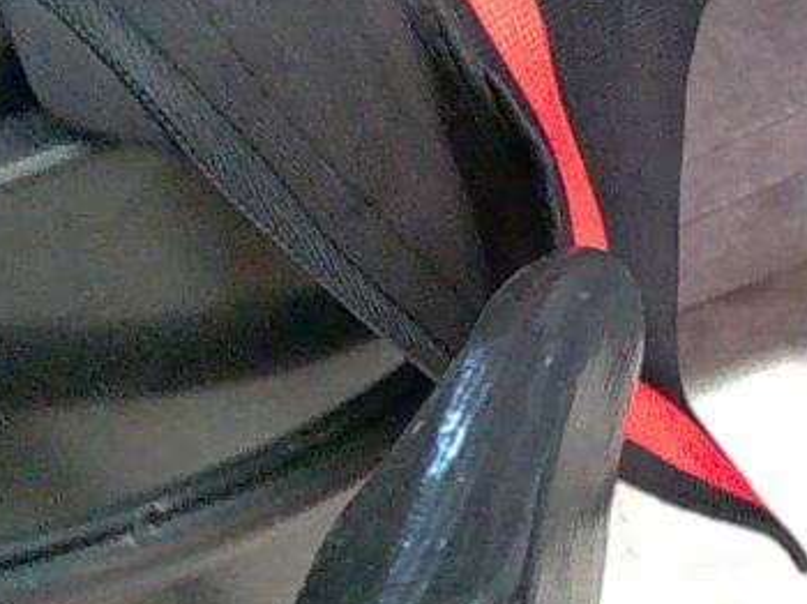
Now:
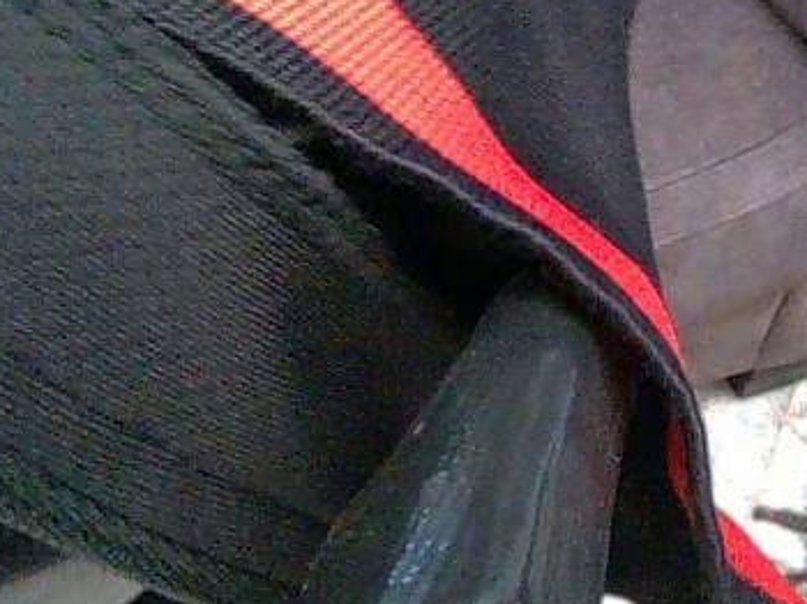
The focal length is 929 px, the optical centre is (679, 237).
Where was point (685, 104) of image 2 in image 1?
[783, 47]
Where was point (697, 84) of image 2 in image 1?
[793, 26]
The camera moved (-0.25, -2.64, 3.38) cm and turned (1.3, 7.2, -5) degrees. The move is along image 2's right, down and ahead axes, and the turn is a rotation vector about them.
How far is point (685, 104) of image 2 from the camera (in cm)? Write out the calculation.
Match in image 1: (783, 47)
Lens distortion: small
Without the rotation = (783, 47) rotated by (-1.3, -7.2, 5) degrees = (681, 75)
Shift in y = 75 - 104 = -29 px
Pixels from centre = 75 - 237 = -162 px
Depth = (focal length * move down - pixels from centre * move ahead) / shift = (929 * (-2.64) - (-162) * 3.38) / (-29) = (-2452.56 - (-547.56)) / (-29) = -1905 / (-29) = 65.7 cm
